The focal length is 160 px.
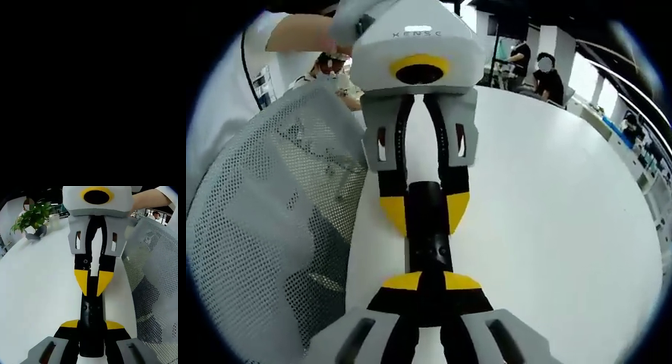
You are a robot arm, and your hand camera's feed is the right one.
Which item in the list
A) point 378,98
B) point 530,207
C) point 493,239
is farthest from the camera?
point 530,207

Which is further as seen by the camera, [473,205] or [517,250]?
[473,205]

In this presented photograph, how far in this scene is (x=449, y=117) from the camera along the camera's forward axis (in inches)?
4.37

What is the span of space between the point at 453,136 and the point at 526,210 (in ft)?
0.453

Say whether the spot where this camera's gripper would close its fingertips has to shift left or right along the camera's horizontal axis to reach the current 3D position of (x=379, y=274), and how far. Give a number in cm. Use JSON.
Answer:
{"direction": "left", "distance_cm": 5.9}

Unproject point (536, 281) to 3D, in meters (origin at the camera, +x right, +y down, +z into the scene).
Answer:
(0.112, 0.093, 0.121)

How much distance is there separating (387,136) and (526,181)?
0.662 ft

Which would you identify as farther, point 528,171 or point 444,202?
point 528,171

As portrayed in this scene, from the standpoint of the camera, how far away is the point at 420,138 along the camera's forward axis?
0.875ft

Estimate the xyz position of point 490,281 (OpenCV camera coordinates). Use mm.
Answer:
(58, 84, 127)

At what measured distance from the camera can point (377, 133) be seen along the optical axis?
0.366 feet

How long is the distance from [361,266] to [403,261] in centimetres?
4.2

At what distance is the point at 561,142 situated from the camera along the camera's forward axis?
0.303 m

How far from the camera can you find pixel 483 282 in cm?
12.8

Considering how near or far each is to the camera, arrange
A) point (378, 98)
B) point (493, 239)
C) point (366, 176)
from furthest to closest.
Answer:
point (366, 176) > point (493, 239) > point (378, 98)

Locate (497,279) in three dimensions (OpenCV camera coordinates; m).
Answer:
(0.065, 0.083, 0.128)

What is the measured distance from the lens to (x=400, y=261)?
140 millimetres

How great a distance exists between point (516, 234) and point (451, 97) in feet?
0.501

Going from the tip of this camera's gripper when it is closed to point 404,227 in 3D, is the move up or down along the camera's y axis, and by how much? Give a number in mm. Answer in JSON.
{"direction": "up", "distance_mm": 23}

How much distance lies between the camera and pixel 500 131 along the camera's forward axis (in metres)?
0.297

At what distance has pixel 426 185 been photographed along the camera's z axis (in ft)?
0.579

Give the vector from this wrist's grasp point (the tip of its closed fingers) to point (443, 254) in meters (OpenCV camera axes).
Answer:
(0.000, -0.002, 0.005)

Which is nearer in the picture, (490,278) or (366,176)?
(490,278)

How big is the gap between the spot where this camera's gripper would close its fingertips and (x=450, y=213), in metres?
0.040

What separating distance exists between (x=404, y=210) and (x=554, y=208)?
20.4cm

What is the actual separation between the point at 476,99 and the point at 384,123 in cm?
7.3

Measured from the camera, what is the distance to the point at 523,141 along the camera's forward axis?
0.921ft
